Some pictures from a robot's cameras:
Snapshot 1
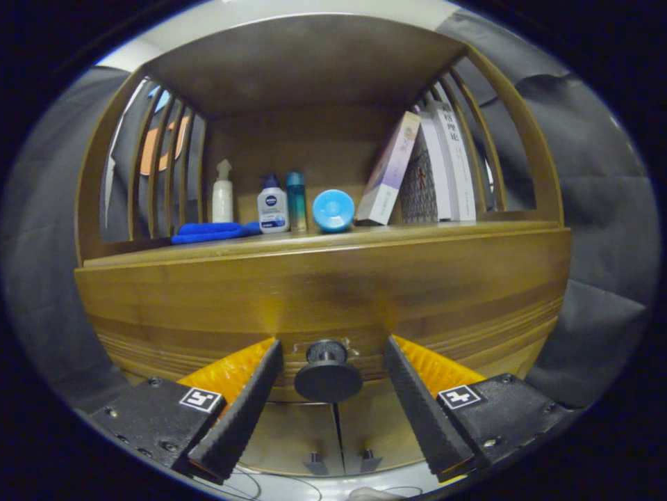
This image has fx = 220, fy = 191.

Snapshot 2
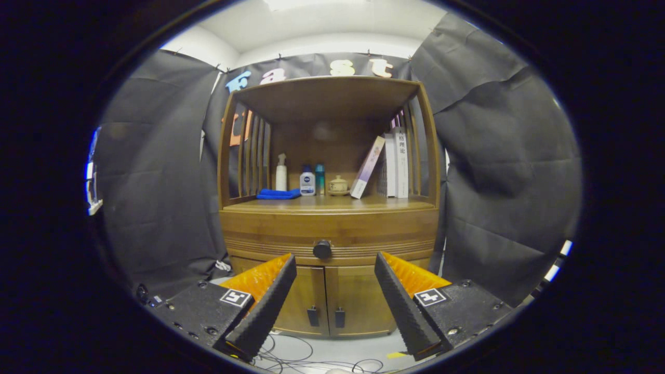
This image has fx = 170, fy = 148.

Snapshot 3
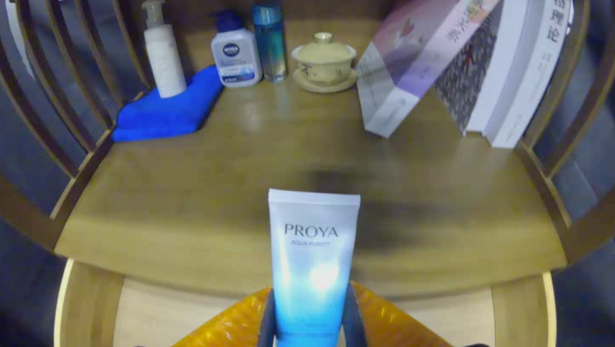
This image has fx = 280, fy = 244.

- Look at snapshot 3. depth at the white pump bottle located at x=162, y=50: 30 cm
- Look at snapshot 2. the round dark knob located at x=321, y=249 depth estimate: 32 cm
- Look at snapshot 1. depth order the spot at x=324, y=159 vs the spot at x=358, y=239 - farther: the spot at x=324, y=159
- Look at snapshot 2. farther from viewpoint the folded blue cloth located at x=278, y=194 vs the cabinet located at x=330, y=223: the folded blue cloth
